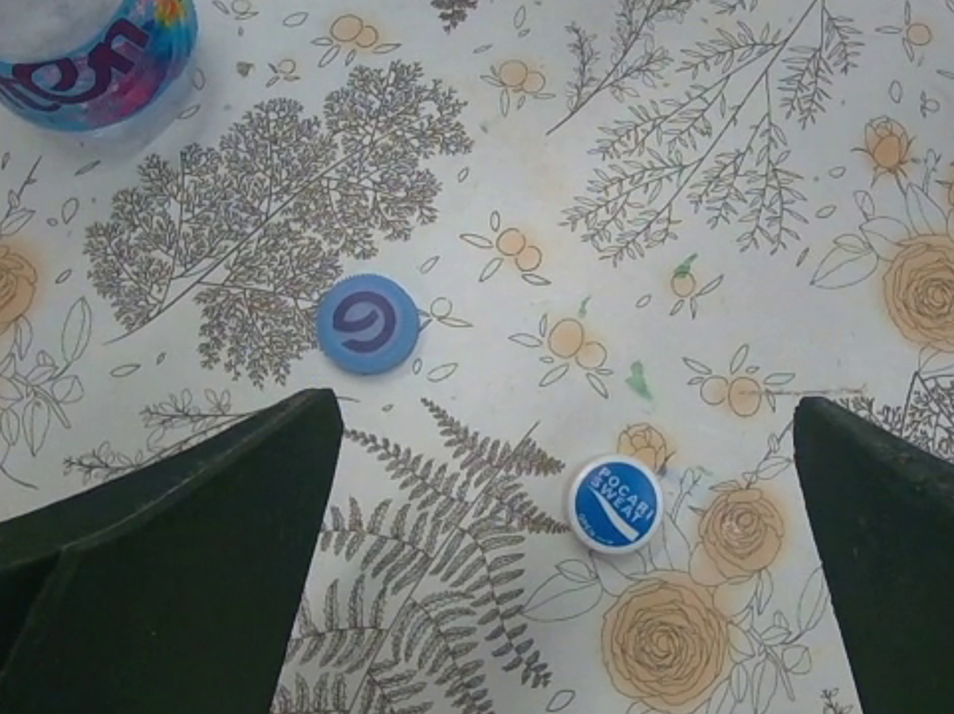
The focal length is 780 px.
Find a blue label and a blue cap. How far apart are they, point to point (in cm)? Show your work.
Blue label: pixel (615, 500), depth: about 22.9 cm
Blue cap: pixel (369, 320), depth: about 24.0 cm
Difference in the image plane: about 9.2 cm
Depth difference = 24.0 - 22.9 = 1.1 cm
Distance = sqrt(difference in the image plane^2 + depth difference^2) = sqrt(9.2^2 + 1.1^2) = 9.3 cm
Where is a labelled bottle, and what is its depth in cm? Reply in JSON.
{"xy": [74, 14], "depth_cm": 18.9}
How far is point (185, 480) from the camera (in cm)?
9.8
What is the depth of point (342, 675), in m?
0.23
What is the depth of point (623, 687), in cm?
23.3
